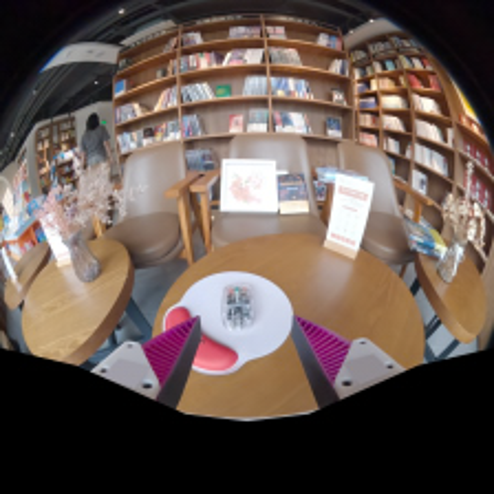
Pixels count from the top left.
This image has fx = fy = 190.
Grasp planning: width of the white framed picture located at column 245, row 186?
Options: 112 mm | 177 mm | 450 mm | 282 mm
282 mm
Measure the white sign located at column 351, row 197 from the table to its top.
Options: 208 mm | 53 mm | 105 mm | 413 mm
208 mm
